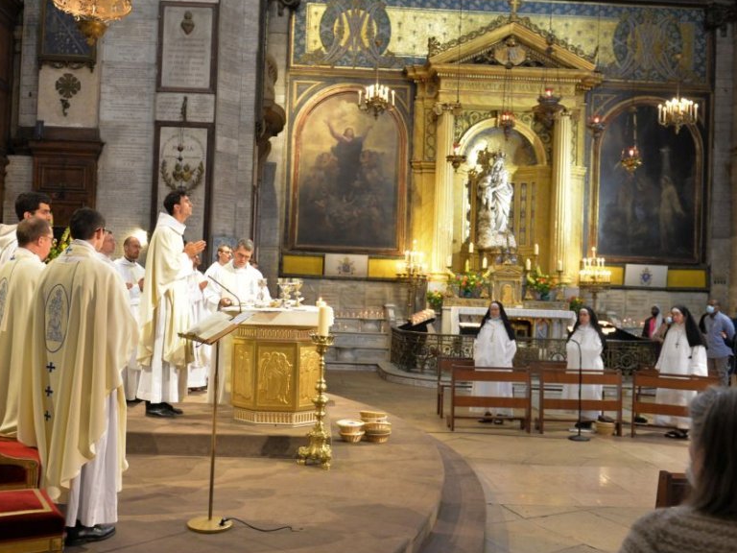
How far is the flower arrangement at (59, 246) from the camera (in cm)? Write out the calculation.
Edge pixels: (68, 226), (45, 261)
Physical size ≈ 39.8 cm
Apparent size = √((68 - 45)² + (261 - 226)²) = 42 px
Focal length ≈ 790 px
Distance from the camera = focal length · physical size / apparent size = 790 · 39.8 / 42 = 748.6 cm
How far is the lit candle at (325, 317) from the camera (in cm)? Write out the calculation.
Edge pixels: (325, 301), (324, 337)
Physical size ≈ 27.8 cm
Apparent size = √((325 - 324)² + (337 - 301)²) = 36 px
Distance from the camera = focal length · physical size / apparent size = 790 · 27.8 / 36 = 610.1 cm
